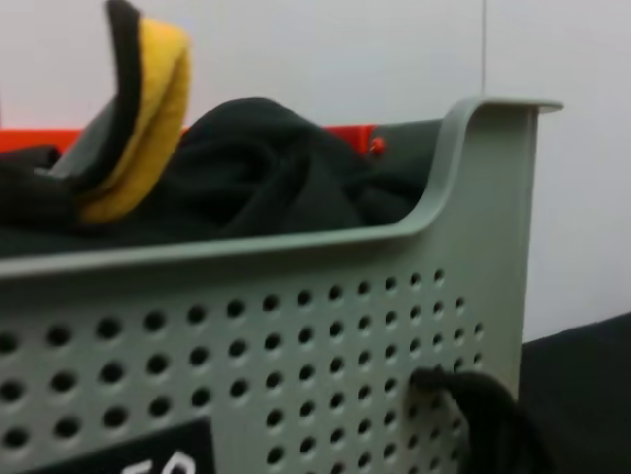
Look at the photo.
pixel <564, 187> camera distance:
68 centimeters.
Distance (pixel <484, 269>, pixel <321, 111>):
28 centimeters.
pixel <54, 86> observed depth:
37 centimeters.
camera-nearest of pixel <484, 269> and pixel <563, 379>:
Pixel <484, 269>.
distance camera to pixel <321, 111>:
48 centimeters.
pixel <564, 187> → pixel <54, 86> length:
50 centimeters.
